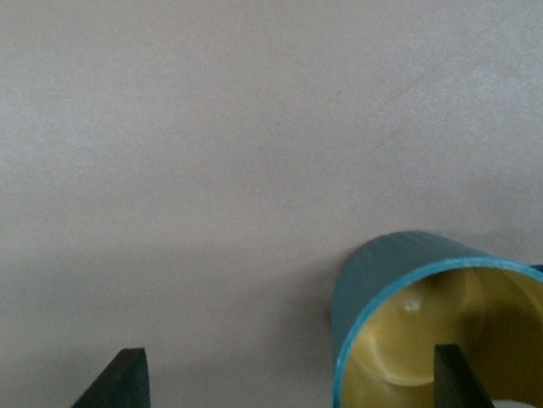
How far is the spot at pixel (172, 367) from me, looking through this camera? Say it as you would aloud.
Twenty-four centimetres.
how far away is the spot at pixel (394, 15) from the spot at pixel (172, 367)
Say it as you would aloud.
Nineteen centimetres.
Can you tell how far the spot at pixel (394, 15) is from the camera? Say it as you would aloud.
Twenty-two centimetres.
